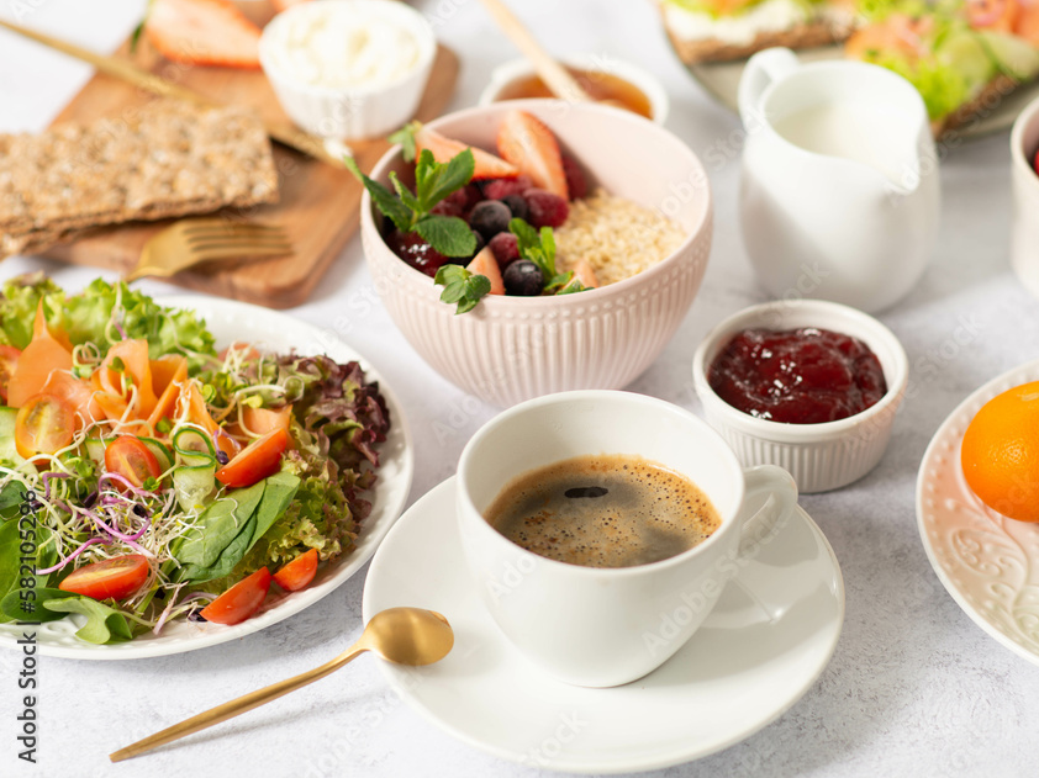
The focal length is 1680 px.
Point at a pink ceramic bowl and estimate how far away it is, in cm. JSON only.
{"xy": [568, 322], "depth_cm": 62.3}
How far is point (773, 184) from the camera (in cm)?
69.4
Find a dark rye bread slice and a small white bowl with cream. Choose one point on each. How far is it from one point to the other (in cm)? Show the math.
Dark rye bread slice: at (761, 41), depth ~ 84.7 cm
Small white bowl with cream: at (348, 63), depth ~ 81.4 cm
Offset in the image plane ~ 20.4 cm
Depth offset = 84.7 - 81.4 = 3.3 cm
Total distance = sqrt(offset in the image plane**2 + depth offset**2) = sqrt(20.4**2 + 3.3**2) = 20.7 cm
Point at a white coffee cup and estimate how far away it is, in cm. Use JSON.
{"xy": [608, 598], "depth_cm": 51.1}
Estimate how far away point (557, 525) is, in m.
0.552
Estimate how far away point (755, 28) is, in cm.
84.7
